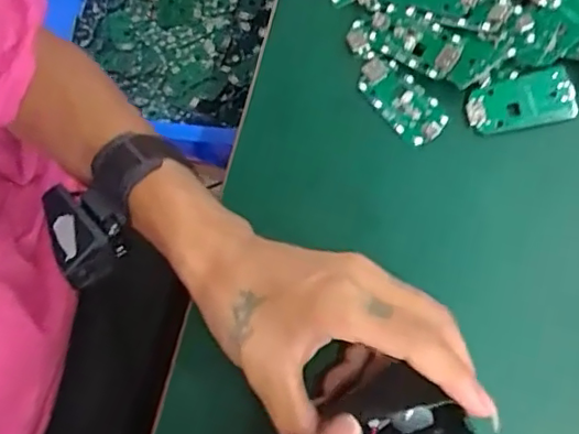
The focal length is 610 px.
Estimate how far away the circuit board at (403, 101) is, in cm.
38.6
